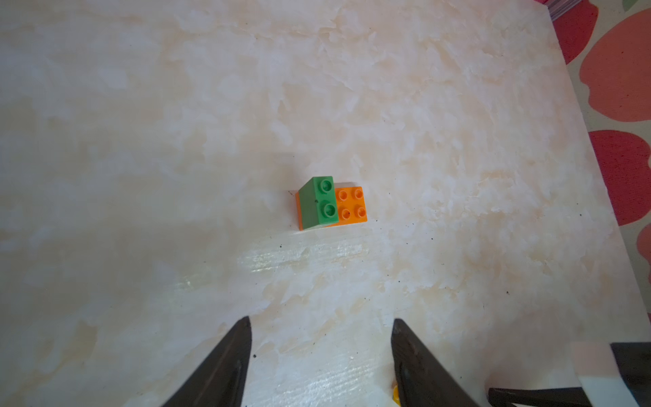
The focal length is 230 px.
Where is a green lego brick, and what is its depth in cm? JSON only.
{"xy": [319, 215], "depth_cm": 15.5}
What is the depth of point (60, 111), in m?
0.154
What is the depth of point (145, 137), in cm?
16.9
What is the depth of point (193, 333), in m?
0.156
